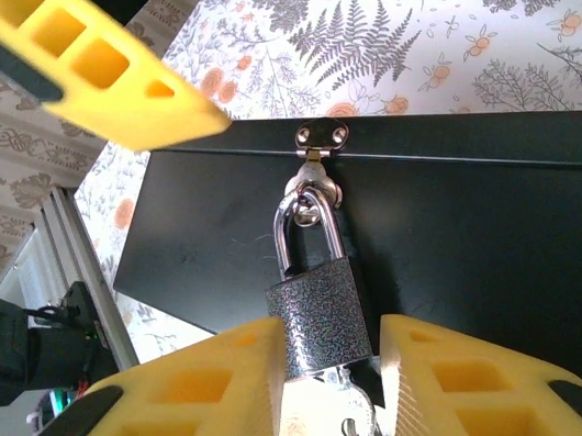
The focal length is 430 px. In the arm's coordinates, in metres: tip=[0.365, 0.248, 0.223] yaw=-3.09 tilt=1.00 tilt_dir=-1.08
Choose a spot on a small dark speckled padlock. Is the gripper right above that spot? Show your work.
Small dark speckled padlock: at (317, 315)
Going straight down, the gripper lands at: (382, 339)
Offset right in the picture: about -0.019 m
Offset up in the picture: about 0.007 m
Picture right, in the arm's axes = (cos(yaw), sin(yaw)) = (cos(-3.09), sin(-3.09)) = (-0.999, -0.052)
Picture up, in the arm's axes = (-sin(yaw), cos(yaw)) = (0.052, -0.999)
Move = offset right * picture right + offset up * picture up = -0.019 * (-0.999, -0.052) + 0.007 * (0.052, -0.999) = (0.019, -0.006) m
Goal = tip + move = (0.365, 0.248) + (0.019, -0.006) = (0.384, 0.242) m
Length of the move = sqrt(0.019^2 + (-0.006)^2) = 0.01992 m
Lined up (within 0.02 m)? 0.01992 < 0.02, so yes
